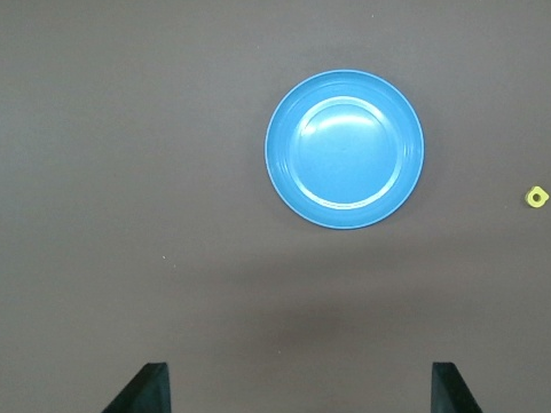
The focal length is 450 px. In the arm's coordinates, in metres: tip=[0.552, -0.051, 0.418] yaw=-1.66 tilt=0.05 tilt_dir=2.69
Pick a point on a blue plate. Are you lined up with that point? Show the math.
Blue plate: pixel (345, 136)
Where the gripper would land: (327, 210)
Gap right in the picture ≈ 0.024 m
Gap up in the picture ≈ 0.093 m
Picture right, in the arm's axes = (cos(yaw), sin(yaw)) = (cos(-1.66), sin(-1.66)) = (-0.089, -0.996)
Picture up, in the arm's axes = (-sin(yaw), cos(yaw)) = (0.996, -0.089)
Move = gap right × picture right + gap up × picture up = 0.024 × (-0.089, -0.996) + 0.093 × (0.996, -0.089) = (0.090, -0.032) m
Target = tip + move = (0.552, -0.051) + (0.090, -0.032) = (0.642, -0.083) m
Distance to move = √(0.090² + (-0.032)²) = 0.096 m
Lined up (within 0.02 m)? 0.096 ≥ 0.02, so no
